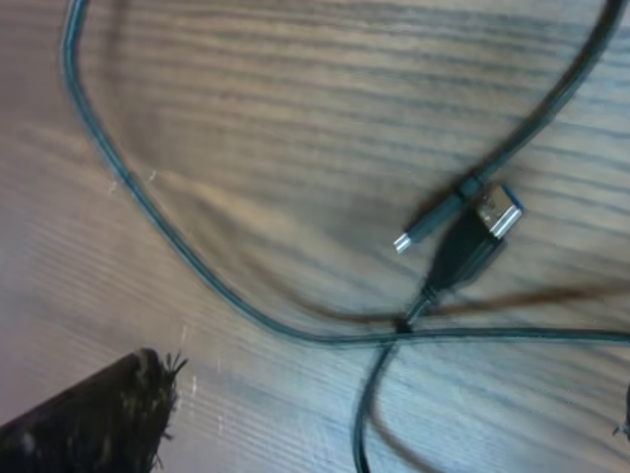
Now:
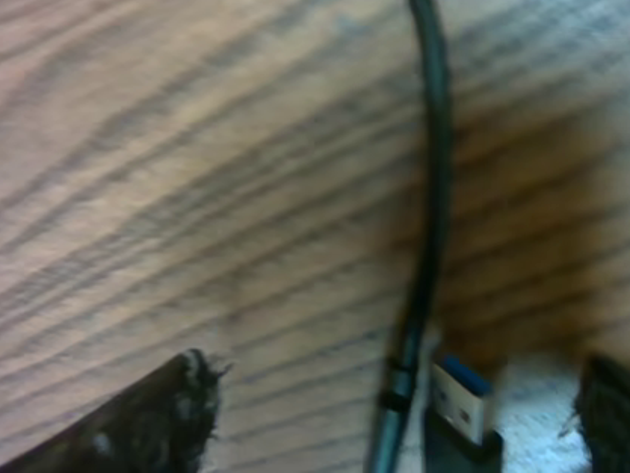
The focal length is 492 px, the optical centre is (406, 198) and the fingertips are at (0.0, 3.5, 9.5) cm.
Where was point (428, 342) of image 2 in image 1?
[495, 175]
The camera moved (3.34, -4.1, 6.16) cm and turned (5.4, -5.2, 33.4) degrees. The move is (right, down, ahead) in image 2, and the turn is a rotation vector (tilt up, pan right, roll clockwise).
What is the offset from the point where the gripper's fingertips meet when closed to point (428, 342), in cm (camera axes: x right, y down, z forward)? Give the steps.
In image 1: (495, 175)
Lens distortion: small
Without the rotation = (495, 175) rotated by (-5.4, 5.2, -33.4) degrees = (524, 160)
Disparity in y = 160 - 342 = -182 px
Pixels from centre = 160 - 198 = -38 px
Depth = (focal length * move down - pixels from centre * move ahead) / disparity = (492 * (-4.1) - (-38) * 6.16) / (-182) = (-2017.2 - (-234.08)) / (-182) = -1783.12 / (-182) = 9.8 cm
Right of the camera = (x - centre x) * depth / focal length = (428 - 406) * 9.8 / 492 = 0.4 cm
Down from the camera = (y - centre y) * depth / focal length = (342 - 198) * 9.8 / 492 = 2.9 cm
Offset = (right, down, depth) - fingertips = (0.4, 2.9, 9.8) - (0.0, 3.5, 9.5) = (0.4, -0.6, 0.3) cm
If I closed now, would that point be between the fingertips? maybe
